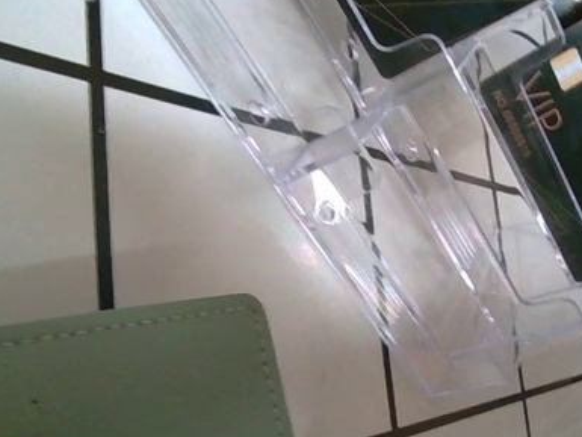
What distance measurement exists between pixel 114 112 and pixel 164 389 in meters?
0.070

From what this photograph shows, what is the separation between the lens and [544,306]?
294 mm

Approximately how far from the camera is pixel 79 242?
0.440ft

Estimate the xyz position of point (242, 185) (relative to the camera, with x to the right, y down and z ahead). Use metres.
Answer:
(-0.013, -0.009, 0.172)

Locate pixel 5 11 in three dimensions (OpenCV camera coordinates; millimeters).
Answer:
(-61, -44, 135)

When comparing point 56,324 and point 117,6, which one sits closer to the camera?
point 56,324

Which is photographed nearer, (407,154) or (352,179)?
(352,179)

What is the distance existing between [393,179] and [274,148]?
6.0cm

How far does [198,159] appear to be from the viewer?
0.534ft

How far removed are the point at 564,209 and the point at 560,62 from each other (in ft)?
0.162

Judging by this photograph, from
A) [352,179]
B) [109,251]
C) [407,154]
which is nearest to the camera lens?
[109,251]

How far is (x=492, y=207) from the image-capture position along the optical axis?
278 millimetres

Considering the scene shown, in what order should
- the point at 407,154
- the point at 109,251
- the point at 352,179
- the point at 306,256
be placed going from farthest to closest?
the point at 407,154 → the point at 352,179 → the point at 306,256 → the point at 109,251

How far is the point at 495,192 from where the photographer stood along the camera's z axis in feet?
0.929

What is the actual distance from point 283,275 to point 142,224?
0.152 feet

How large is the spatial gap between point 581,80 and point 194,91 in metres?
0.118

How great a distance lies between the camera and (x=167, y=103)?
0.524 ft

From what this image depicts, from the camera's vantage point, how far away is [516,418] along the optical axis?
25.2 cm

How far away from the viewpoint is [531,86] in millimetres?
183

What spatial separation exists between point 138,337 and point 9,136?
0.052 meters

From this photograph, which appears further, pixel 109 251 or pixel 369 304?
pixel 369 304

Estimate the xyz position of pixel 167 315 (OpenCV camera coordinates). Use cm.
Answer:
(-2.4, 1.9, 11.9)

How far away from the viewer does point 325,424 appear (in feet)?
0.567
